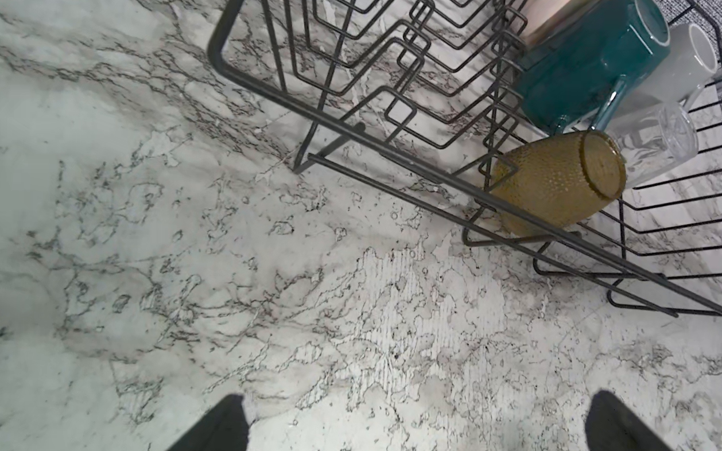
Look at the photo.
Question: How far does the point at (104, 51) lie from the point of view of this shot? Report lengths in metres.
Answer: 0.242 m.

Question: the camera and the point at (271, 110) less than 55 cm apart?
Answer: Yes.

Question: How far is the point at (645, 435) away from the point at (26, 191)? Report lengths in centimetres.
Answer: 26.8 cm.

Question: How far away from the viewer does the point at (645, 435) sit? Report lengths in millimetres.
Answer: 69 mm.

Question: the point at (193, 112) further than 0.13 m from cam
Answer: Yes.

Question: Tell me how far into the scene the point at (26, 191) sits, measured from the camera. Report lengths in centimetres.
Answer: 21.6 cm.

